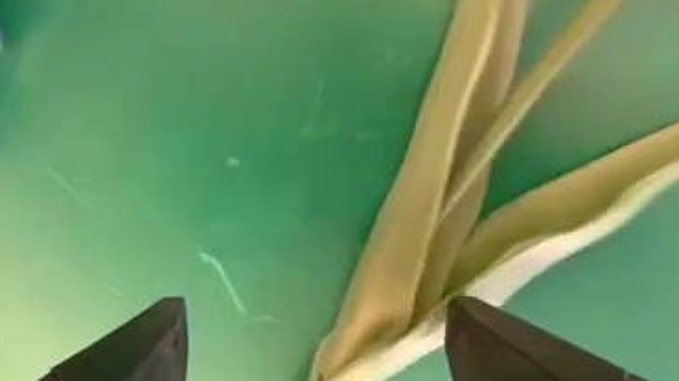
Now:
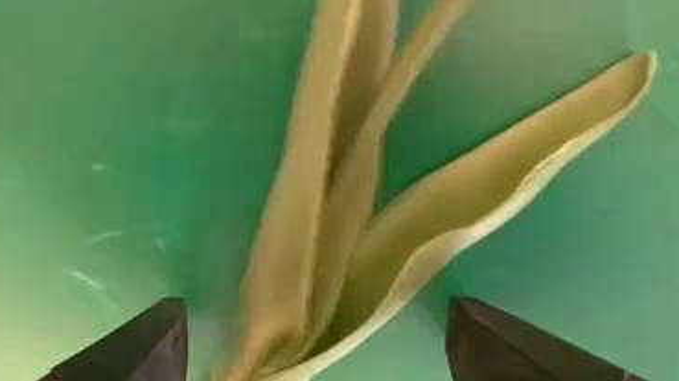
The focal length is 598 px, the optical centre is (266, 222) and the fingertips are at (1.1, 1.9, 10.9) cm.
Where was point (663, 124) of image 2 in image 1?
out of view
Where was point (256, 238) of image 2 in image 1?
[371, 234]
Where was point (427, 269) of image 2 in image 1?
[522, 273]
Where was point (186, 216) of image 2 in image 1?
[307, 212]
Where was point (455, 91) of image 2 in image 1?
[569, 116]
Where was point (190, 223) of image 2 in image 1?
[309, 219]
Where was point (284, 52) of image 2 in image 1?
[412, 76]
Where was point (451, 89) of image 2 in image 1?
[566, 115]
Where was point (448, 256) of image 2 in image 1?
[545, 263]
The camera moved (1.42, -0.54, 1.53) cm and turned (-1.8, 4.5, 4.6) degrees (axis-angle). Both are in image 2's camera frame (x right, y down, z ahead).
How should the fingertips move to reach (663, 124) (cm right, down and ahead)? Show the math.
Same point in image 1: out of view, so can't triangulate
Estimated depth ≈ 9.9 cm
Right of the camera = (x - centre x) · depth / focal length = (663 - 266) · 9.9 / 598 = 6.6 cm
Down from the camera = (y - centre y) · depth / focal length = (124 - 222) · 9.9 / 598 = -1.6 cm
Offset = (right, down, depth) - fingertips = (6.6, -1.6, 9.9) - (1.1, 1.9, 10.9) = (5.5, -3.5, -1.0) cm
Between the fingers? no
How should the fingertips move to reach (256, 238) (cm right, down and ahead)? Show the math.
Same point in image 1: (371, 234)
Lens distortion: small
With the camera's turn undone = (371, 234) rotated by (1.8, -4.5, -4.6) degrees = (323, 209)
Parallax in x = 323 - 256 = 67 px
Pixels from centre = 323 - 266 = 57 px
Depth = (focal length · move right - pixels from centre · move ahead) / parallax = (598 · 1.42 - 57 · 1.53) / 67 = (849.16 - 87.21) / 67 = 761.95 / 67 = 11.4 cm
Right of the camera = (x - centre x) · depth / focal length = (256 - 266) · 11.4 / 598 = -0.2 cm
Down from the camera = (y - centre y) · depth / focal length = (238 - 222) · 11.4 / 598 = 0.3 cm
Offset = (right, down, depth) - fingertips = (-0.2, 0.3, 11.4) - (1.1, 1.9, 10.9) = (-1.3, -1.6, 0.5) cm
Between the fingers? maybe
